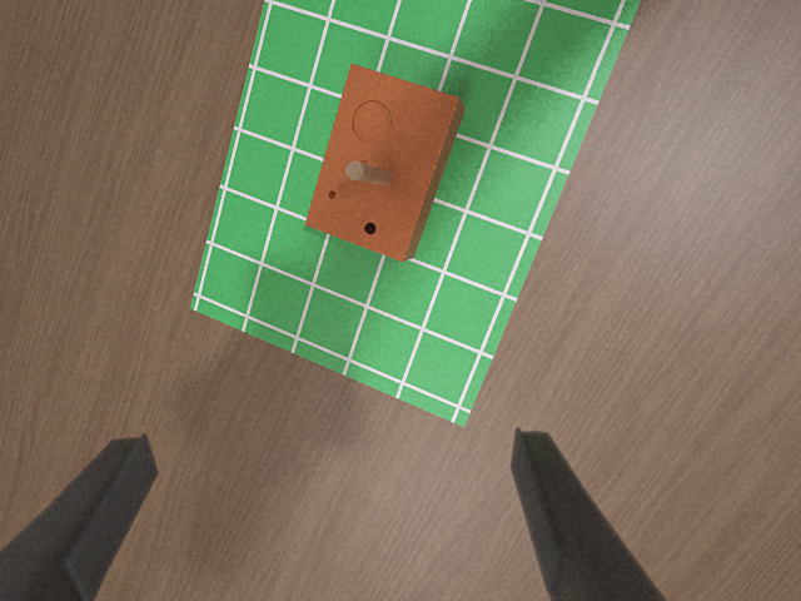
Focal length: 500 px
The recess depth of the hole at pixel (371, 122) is 4 mm.
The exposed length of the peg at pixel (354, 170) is 64 mm.
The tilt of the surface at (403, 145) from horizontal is 0°.
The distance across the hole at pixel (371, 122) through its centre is 29 mm.
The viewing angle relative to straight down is 17°.
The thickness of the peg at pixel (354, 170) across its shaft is 11 mm.
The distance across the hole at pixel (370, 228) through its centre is 9 mm.
